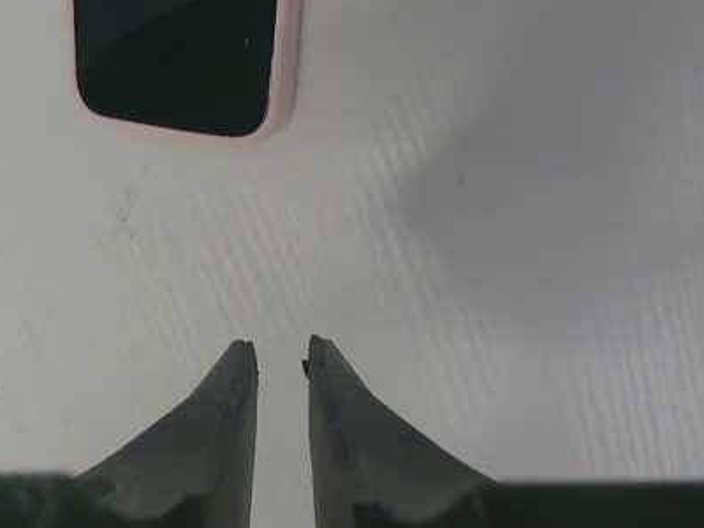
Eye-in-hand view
Operator: Between the spot at pixel (592, 238) and the spot at pixel (136, 219), which is nearer the lens?
Robot: The spot at pixel (592, 238)
Operator: What's the depth to the spot at pixel (359, 384)? A rough figure will do.
Robot: 0.12 meters
Operator: closer to camera: the spot at pixel (44, 389) or the spot at pixel (277, 97)?
Robot: The spot at pixel (277, 97)
Operator: At what distance from the camera does the spot at pixel (236, 277) appear? A rough figure will do.
Robot: 0.23 meters
Operator: Estimate how far from the lens the spot at pixel (398, 95) is. A rough figure will do.
Robot: 0.20 meters
